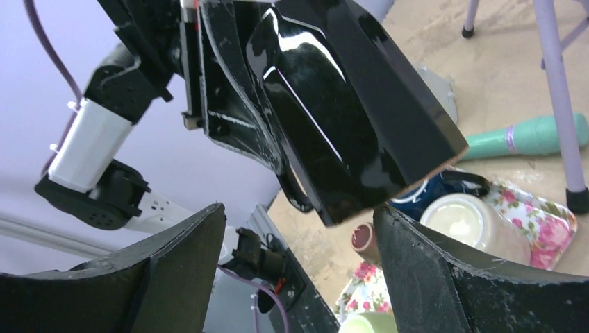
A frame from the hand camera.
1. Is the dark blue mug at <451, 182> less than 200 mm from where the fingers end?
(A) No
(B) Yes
(A) No
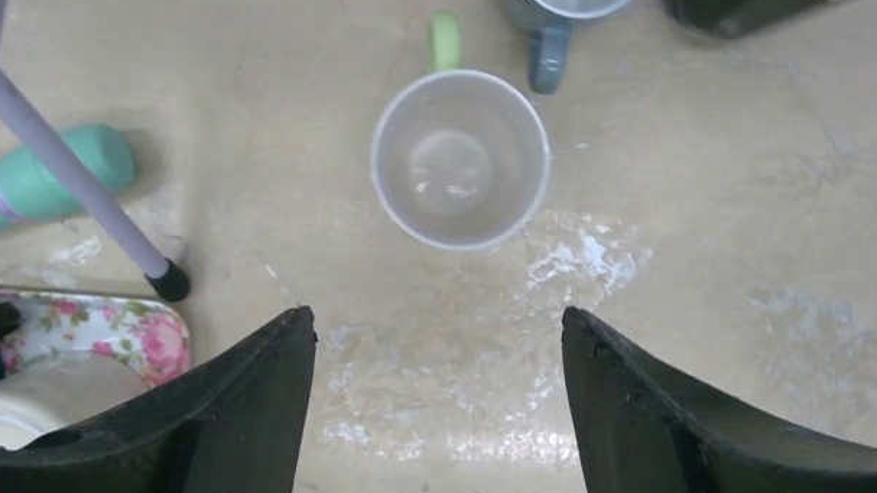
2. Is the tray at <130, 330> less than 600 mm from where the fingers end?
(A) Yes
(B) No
(A) Yes
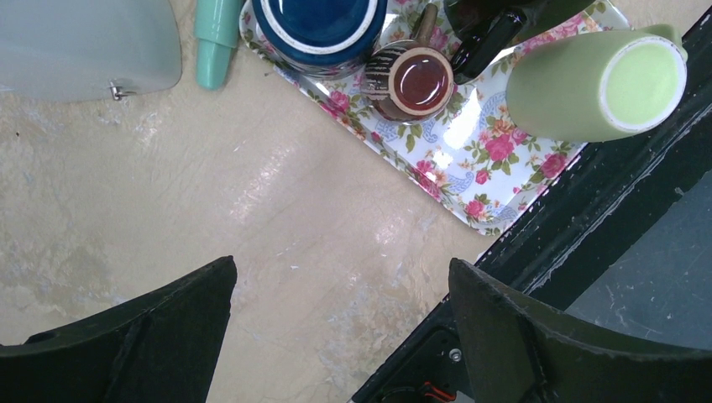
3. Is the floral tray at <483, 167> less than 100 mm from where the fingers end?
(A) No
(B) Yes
(A) No
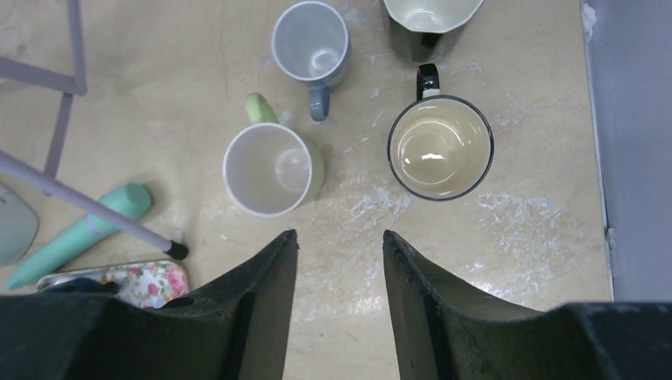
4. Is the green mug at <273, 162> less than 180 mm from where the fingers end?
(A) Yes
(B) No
(B) No
